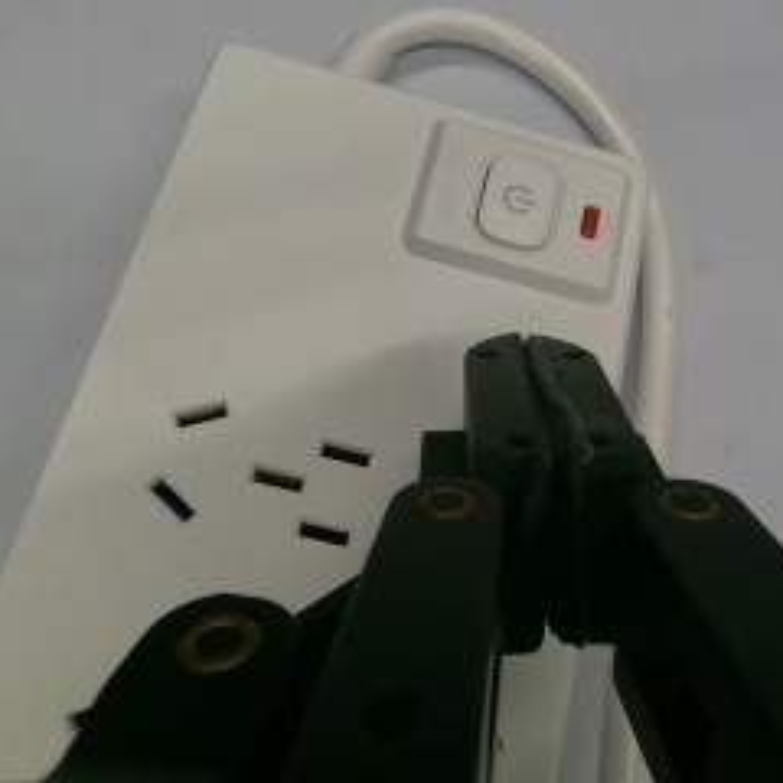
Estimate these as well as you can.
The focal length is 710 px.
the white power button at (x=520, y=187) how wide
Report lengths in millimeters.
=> 12 mm
